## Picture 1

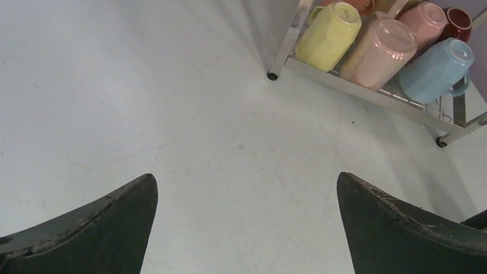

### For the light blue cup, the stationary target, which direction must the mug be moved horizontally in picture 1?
Right

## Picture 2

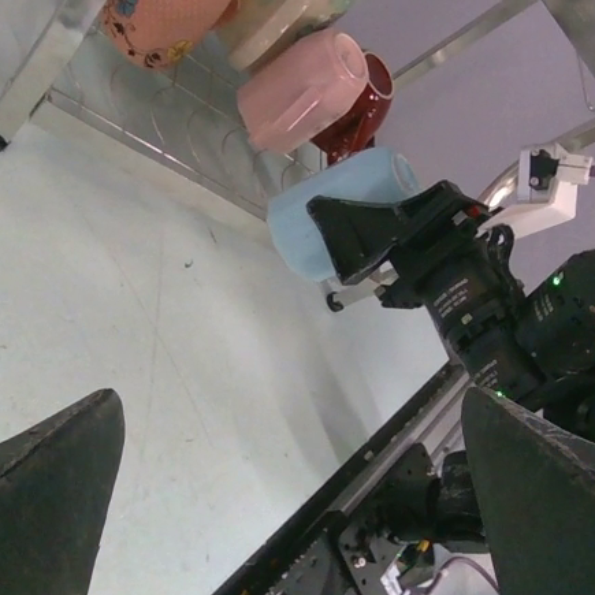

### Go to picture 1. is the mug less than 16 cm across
Yes

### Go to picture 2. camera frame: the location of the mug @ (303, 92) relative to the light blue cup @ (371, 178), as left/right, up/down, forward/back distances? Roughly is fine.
5 cm to the left, 10 cm up, 8 cm forward

